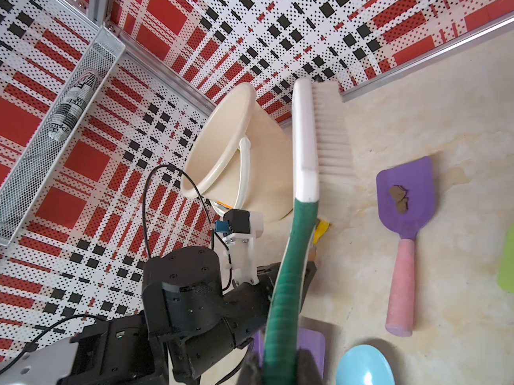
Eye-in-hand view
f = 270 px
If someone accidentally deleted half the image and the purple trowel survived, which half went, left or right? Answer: left
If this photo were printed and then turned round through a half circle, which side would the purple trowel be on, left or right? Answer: left
